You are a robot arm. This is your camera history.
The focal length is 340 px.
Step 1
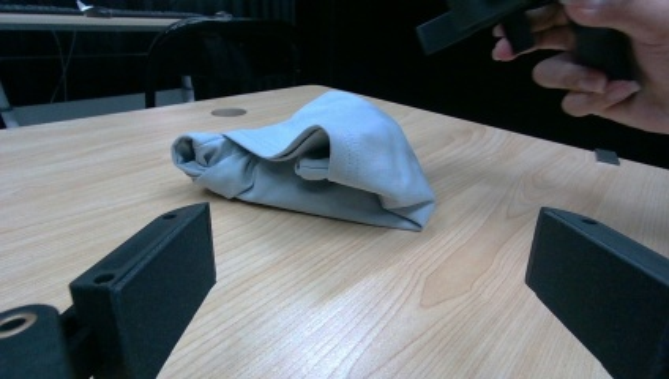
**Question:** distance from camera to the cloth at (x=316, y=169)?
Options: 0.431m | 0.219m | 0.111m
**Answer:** 0.219m

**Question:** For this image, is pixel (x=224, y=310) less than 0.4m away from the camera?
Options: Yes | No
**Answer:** Yes

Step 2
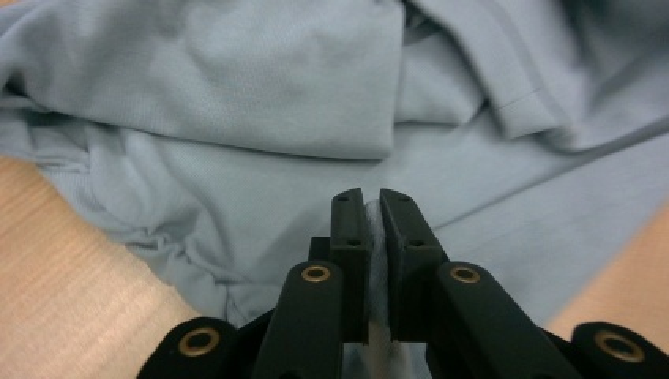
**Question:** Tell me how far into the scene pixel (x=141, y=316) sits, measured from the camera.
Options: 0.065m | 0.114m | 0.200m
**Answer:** 0.114m

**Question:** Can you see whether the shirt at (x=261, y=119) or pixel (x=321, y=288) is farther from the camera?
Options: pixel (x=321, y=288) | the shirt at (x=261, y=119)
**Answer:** the shirt at (x=261, y=119)

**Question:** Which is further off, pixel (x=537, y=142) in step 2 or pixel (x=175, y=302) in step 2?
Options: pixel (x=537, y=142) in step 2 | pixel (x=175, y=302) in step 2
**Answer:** pixel (x=537, y=142) in step 2

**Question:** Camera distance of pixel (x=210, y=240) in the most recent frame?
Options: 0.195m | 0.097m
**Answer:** 0.097m

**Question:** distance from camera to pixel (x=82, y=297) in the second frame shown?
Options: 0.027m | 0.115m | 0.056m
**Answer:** 0.115m

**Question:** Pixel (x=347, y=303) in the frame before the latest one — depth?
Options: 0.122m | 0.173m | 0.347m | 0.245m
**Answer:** 0.173m

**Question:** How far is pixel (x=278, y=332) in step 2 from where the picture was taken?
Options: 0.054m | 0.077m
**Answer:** 0.054m

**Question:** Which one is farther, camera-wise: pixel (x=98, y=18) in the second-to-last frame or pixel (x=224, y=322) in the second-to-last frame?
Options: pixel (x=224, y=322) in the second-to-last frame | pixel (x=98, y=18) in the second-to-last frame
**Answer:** pixel (x=98, y=18) in the second-to-last frame

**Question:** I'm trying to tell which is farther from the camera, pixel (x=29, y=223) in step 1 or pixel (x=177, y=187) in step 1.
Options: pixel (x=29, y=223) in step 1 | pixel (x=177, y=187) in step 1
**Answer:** pixel (x=177, y=187) in step 1

